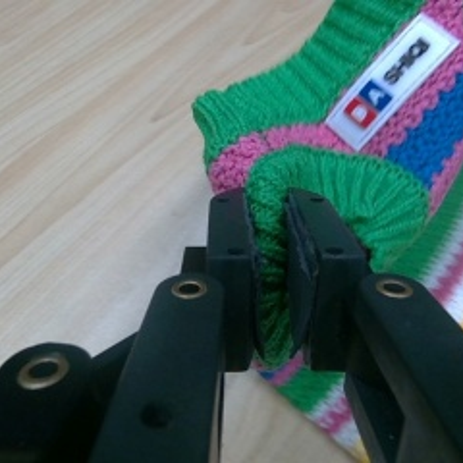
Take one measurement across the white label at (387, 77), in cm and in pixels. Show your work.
Physical size ≈ 1.3 cm
Endpoints: (373, 64), (408, 97)
Size in pixels = sqrt((408 - 373)^2 + (97 - 64)^2) = 48 px
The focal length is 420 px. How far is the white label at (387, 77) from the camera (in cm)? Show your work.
Depth = focal length * physical size / size in pixels = 420 * 1.3 / 48 = 11.4 cm
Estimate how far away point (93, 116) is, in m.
0.224
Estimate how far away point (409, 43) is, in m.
0.108
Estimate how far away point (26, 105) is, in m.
0.232
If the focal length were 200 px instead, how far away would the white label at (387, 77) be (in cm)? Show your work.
Depth = focal length * physical size / size in pixels = 200 * 1.3 / 48 = 5.4 cm
